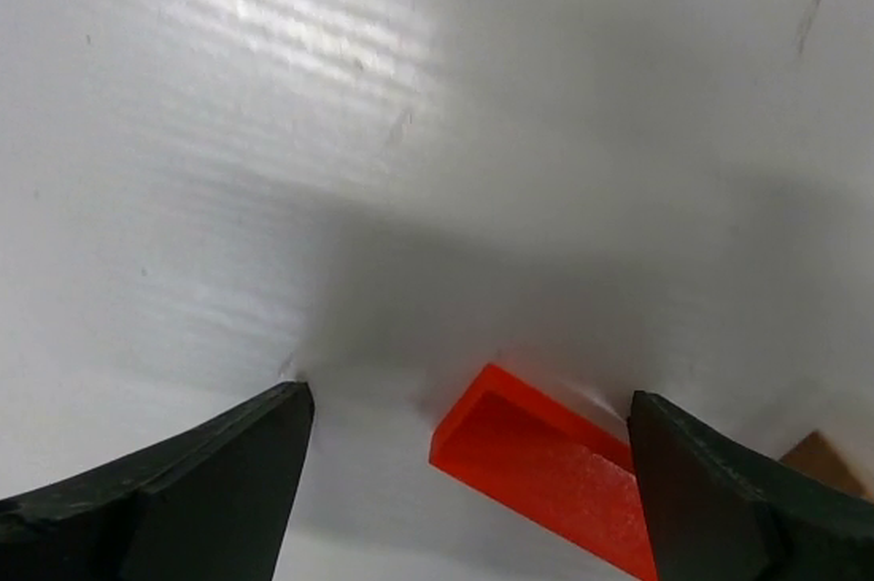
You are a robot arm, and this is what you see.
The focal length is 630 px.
If the picture were reflected across its vertical centre line, is the tan block seen at <822, 461> then to the right or left of the red bar block seen at <547, 478>?
Answer: left
If a crop mistakenly cut the tan block seen at <822, 461> out of the photo, which half was kept, right or left?
Answer: left
